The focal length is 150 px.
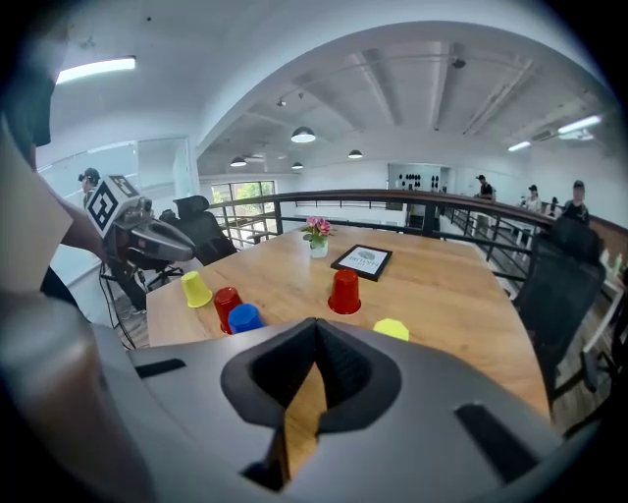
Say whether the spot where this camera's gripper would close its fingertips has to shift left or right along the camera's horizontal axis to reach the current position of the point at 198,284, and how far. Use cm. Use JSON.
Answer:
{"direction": "left", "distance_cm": 29.8}

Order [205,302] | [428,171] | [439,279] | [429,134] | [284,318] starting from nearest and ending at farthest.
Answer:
1. [284,318]
2. [205,302]
3. [439,279]
4. [429,134]
5. [428,171]

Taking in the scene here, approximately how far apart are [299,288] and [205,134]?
9.712ft

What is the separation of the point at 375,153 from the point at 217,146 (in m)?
5.74

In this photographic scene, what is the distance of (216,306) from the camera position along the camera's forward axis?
0.24 metres

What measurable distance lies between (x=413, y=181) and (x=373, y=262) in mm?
6433

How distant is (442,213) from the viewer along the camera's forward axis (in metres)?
4.23

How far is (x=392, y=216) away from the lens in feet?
15.61

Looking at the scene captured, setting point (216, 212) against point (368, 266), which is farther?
point (216, 212)

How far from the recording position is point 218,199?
487.6cm

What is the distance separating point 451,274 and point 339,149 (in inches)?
252.41

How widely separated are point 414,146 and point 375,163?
157.0 centimetres

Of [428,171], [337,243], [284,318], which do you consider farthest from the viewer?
[428,171]

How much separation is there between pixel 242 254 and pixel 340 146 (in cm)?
627.9

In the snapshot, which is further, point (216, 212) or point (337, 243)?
point (216, 212)

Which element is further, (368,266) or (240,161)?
(240,161)

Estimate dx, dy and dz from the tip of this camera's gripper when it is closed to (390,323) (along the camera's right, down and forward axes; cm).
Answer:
(10.4, 4.8, 6.8)

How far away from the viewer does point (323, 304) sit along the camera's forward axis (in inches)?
12.89

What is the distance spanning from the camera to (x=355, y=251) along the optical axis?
548 millimetres

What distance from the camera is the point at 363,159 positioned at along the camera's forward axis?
5.15 m

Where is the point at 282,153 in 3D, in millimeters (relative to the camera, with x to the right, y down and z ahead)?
(-1464, -3918, 5472)

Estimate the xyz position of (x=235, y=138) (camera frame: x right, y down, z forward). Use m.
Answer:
(-2.741, -3.665, 3.893)

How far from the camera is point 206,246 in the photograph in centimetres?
105.3

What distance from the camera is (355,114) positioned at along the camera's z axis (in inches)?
138.01

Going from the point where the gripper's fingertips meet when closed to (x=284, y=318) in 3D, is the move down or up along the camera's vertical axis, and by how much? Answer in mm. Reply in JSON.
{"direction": "down", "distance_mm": 95}

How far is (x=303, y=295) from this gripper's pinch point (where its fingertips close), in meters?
0.26

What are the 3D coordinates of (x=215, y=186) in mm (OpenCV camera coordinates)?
(-3749, -2278, 4596)
